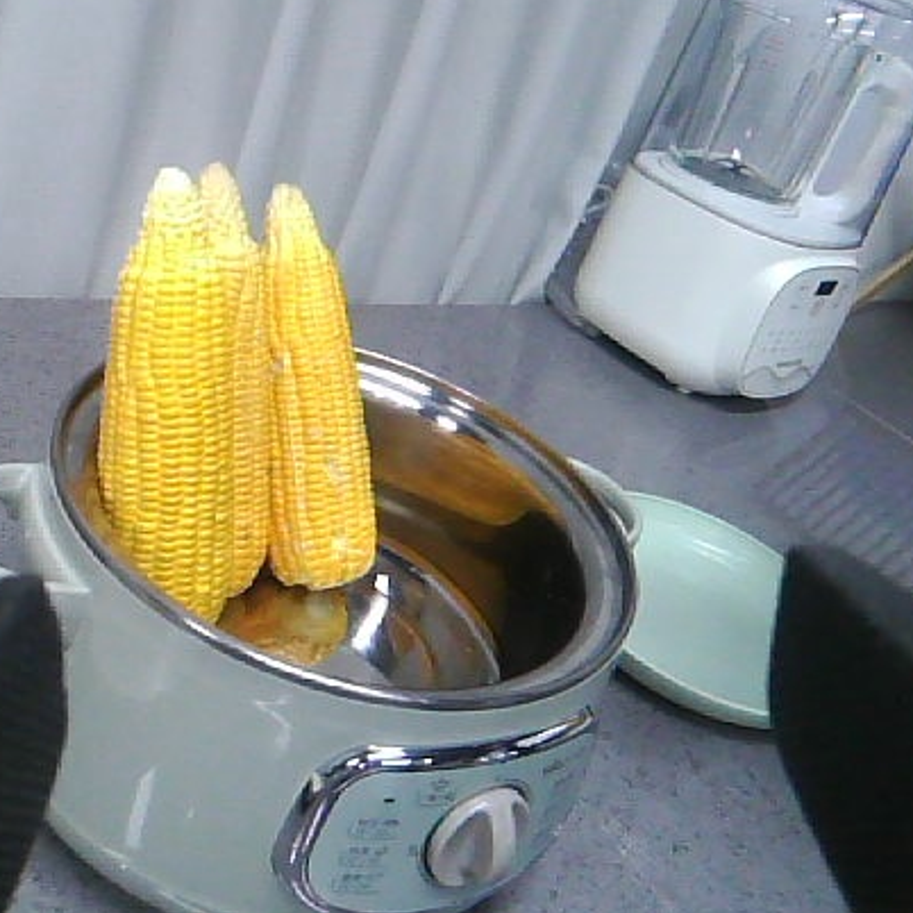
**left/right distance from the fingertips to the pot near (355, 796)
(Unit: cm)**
1.5 centimetres left

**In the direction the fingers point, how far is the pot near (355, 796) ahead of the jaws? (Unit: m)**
0.181 metres

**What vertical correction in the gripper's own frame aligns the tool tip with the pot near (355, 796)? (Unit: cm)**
18.8 centimetres down

